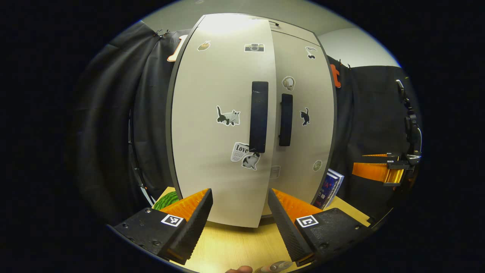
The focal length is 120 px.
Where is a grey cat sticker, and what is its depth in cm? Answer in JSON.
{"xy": [228, 116], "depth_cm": 24.7}
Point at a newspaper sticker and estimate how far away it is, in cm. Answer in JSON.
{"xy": [238, 151], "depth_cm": 24.9}
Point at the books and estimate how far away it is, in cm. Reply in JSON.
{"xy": [330, 186], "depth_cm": 38.7}
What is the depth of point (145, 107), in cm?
54.0
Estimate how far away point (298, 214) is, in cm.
7.7
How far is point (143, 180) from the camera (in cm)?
57.3
